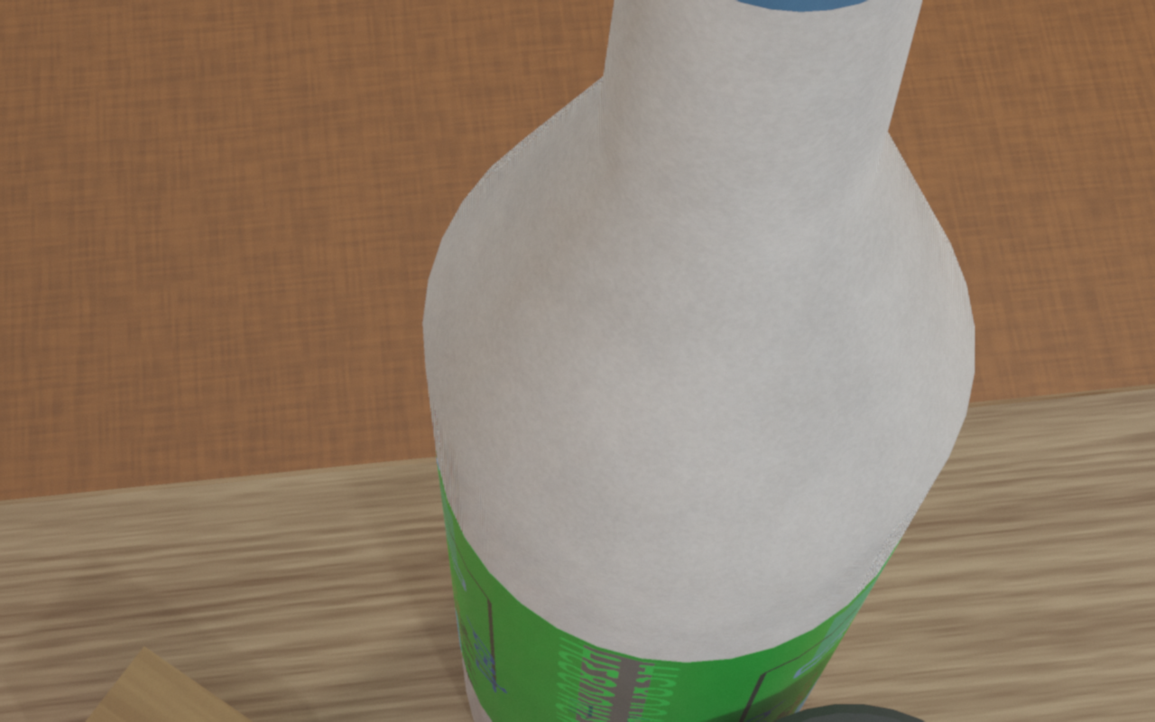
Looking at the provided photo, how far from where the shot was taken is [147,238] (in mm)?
1450

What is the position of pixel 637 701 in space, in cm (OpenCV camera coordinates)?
(1.0, 5.5, 30.0)

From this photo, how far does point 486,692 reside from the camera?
0.36 meters

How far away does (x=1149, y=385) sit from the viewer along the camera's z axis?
46.1 centimetres

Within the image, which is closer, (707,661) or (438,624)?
(707,661)

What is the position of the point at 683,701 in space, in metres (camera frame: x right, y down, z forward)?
(0.017, 0.054, 0.299)

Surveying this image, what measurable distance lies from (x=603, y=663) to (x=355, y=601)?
6.25 inches

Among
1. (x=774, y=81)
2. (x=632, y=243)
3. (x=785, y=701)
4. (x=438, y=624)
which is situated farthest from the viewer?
(x=438, y=624)

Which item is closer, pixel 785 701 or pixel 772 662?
pixel 772 662

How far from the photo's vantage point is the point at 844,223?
0.21 meters

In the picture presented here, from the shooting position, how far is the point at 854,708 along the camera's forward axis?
309mm

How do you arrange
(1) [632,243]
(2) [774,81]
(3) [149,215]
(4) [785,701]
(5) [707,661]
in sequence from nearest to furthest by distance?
1. (2) [774,81]
2. (1) [632,243]
3. (5) [707,661]
4. (4) [785,701]
5. (3) [149,215]

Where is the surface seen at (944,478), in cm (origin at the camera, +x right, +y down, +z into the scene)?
(8.8, 2.8, 44.8)

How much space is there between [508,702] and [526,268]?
14.3cm

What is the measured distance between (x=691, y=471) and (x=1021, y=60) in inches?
54.27

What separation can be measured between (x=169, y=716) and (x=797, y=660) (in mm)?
161

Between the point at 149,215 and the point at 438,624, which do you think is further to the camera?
the point at 149,215

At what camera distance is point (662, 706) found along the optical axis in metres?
0.30

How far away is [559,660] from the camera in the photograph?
0.29 metres

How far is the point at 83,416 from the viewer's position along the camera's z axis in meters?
1.39

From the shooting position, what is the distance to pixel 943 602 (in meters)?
0.44

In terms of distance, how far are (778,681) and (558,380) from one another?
9.8cm

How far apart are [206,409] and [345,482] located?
977mm
